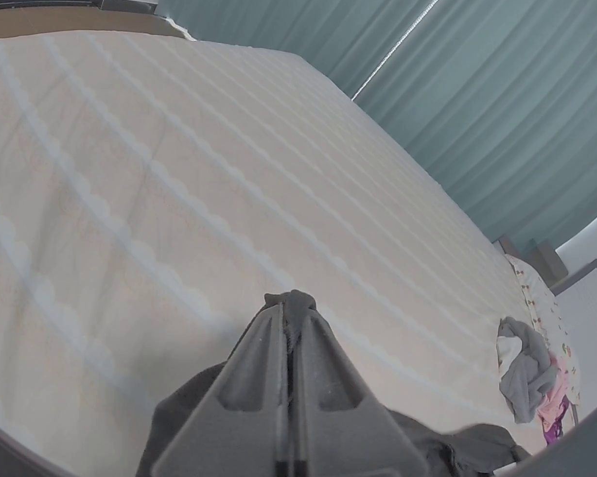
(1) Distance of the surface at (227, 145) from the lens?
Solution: 31.4 centimeters.
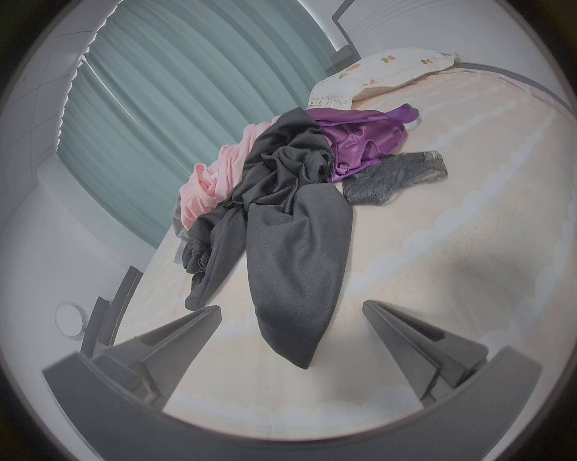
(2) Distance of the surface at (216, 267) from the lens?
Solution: 17.9 centimeters.
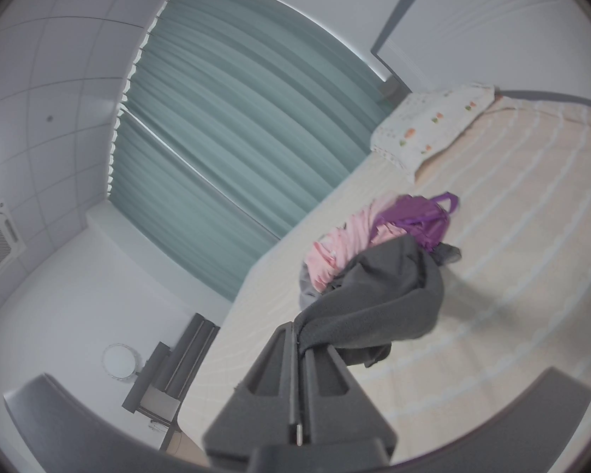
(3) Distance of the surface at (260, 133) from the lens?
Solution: 139.2 centimeters.
